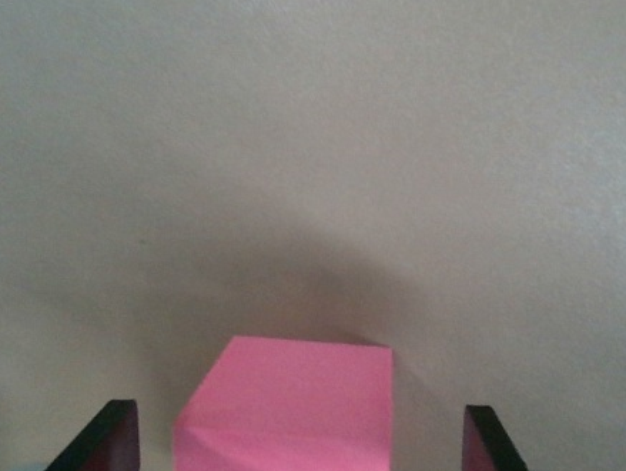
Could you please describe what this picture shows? A pink block sits on a plain greyish-beige surface, near the dark tips of a gripper at the bottom of the view.
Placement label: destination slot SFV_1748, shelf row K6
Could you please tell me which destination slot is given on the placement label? SFV_1748
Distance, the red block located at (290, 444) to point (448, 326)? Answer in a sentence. The distance from the red block located at (290, 444) to point (448, 326) is 7.6 cm.
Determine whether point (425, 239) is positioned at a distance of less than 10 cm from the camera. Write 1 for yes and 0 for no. 0
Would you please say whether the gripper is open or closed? The gripper appears to be open, with its two dark fingertips apart.
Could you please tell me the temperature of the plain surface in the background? The photo can't show that.
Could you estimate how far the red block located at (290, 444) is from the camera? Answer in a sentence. The camera is separated from the red block located at (290, 444) by 14.7 cm.
